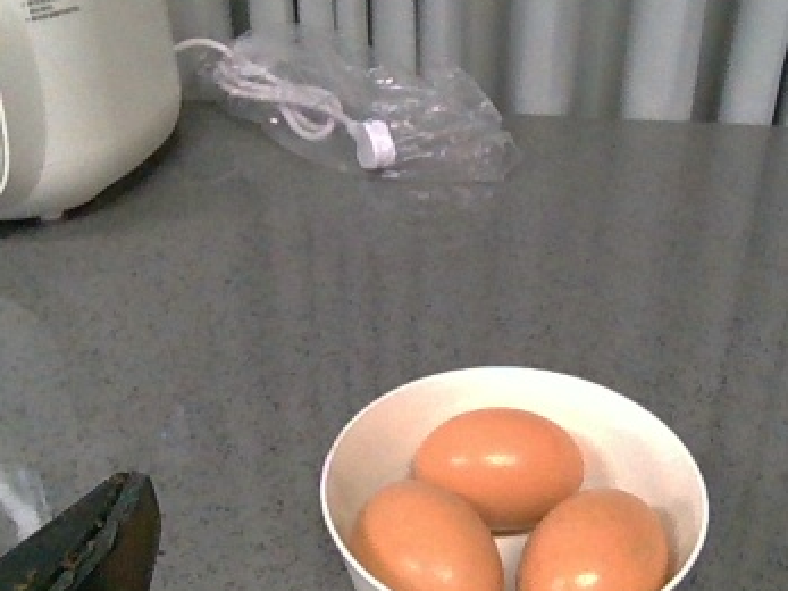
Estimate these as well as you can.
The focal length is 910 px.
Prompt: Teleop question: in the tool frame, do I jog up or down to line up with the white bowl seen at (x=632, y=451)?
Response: down

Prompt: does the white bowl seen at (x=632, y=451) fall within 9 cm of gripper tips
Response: nope

